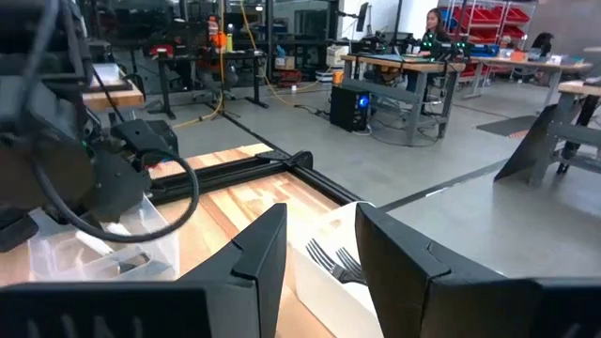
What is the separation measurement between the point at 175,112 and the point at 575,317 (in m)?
4.485

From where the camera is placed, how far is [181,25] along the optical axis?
3488mm

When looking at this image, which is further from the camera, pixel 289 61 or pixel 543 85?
pixel 543 85

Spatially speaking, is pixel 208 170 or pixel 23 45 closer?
pixel 23 45

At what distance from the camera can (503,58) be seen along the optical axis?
15.797 feet

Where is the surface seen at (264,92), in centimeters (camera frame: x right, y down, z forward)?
(-58.3, -126.0, 525.8)

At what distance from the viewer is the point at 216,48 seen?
3703 mm

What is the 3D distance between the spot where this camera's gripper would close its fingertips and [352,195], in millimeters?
466

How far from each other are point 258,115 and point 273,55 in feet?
4.754

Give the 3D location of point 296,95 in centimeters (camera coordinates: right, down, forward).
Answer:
(-3.4, -118.6, 515.0)

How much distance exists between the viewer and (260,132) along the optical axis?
3540 millimetres

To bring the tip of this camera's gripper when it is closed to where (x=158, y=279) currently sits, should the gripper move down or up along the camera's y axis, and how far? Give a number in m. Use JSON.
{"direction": "down", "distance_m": 0.123}

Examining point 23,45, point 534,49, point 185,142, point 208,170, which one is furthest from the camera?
point 534,49

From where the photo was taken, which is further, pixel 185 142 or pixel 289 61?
pixel 289 61

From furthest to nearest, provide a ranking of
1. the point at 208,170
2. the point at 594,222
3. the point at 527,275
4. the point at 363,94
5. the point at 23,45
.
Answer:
1. the point at 363,94
2. the point at 594,222
3. the point at 527,275
4. the point at 208,170
5. the point at 23,45

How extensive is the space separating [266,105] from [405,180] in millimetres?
2713

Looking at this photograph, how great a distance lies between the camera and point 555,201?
2.266 meters

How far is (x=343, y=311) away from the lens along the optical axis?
0.291 meters

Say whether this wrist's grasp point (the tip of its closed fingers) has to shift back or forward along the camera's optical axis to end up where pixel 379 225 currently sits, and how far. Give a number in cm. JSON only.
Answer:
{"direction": "back", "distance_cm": 2.6}

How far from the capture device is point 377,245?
0.084 meters

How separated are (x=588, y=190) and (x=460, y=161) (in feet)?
3.096

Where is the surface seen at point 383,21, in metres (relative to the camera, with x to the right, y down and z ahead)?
(1.164, -1.972, 4.144)

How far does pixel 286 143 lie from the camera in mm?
3246

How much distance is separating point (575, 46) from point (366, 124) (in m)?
3.817

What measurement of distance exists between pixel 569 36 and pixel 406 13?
2.892 meters

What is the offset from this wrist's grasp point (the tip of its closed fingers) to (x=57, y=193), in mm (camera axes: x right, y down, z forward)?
(-178, 1, 102)

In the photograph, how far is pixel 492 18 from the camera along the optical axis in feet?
17.088
